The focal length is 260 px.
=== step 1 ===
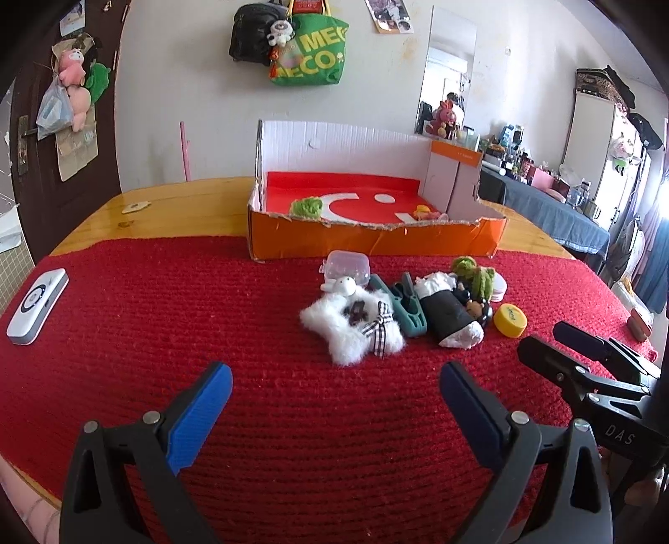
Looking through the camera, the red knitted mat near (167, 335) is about 14.0 centimeters away.
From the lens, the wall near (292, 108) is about 103.2 centimeters away.
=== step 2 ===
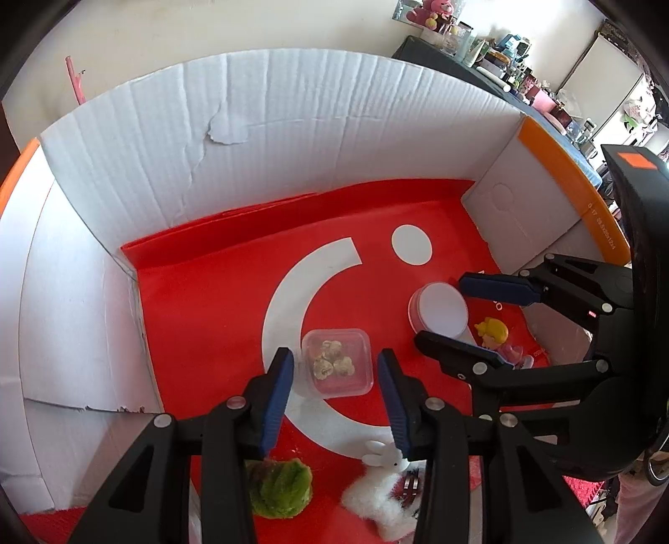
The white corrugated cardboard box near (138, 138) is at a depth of 6.3 centimeters.
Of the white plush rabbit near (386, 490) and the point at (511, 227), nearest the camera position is the white plush rabbit near (386, 490).
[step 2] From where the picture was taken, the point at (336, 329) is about 13.9 centimeters away.
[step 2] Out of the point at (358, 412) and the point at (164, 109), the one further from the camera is the point at (358, 412).
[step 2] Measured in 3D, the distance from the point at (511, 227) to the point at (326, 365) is 18.0 centimeters.
